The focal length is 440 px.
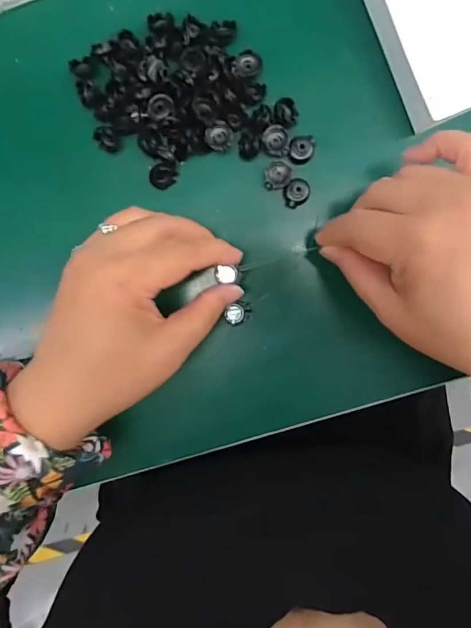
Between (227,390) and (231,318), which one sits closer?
(231,318)

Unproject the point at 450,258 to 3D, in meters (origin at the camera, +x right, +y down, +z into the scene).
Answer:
(0.089, -0.023, 0.182)

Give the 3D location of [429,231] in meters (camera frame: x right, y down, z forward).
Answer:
(0.081, -0.034, 0.183)

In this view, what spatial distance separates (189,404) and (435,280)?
18.3cm

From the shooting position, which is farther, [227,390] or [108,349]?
[227,390]

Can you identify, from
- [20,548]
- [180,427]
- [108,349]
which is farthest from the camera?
[180,427]

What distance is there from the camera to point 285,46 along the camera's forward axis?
0.888ft

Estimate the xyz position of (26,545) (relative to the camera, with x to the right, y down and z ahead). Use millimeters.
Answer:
(-122, 135, 255)

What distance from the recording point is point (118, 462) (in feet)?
0.921

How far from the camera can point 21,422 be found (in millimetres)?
213

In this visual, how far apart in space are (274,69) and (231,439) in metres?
0.246

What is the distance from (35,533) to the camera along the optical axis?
0.862 feet

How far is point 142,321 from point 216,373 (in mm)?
111

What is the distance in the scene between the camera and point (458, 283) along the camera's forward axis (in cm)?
18.5

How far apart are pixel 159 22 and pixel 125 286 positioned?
0.169m

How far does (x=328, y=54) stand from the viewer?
0.268m

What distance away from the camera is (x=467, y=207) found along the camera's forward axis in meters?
0.185

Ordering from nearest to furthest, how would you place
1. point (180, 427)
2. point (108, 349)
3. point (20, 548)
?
point (108, 349)
point (20, 548)
point (180, 427)

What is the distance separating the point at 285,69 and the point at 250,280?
0.440 ft

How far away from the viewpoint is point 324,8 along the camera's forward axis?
262 mm

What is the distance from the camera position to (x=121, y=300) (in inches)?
7.77

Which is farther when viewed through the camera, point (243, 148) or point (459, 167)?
point (243, 148)

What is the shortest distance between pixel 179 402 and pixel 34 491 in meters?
0.103
